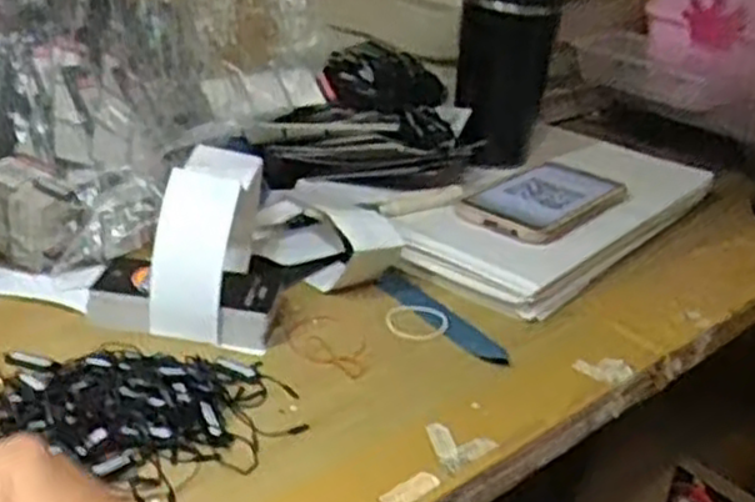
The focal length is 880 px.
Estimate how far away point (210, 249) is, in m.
0.52
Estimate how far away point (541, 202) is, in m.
0.69
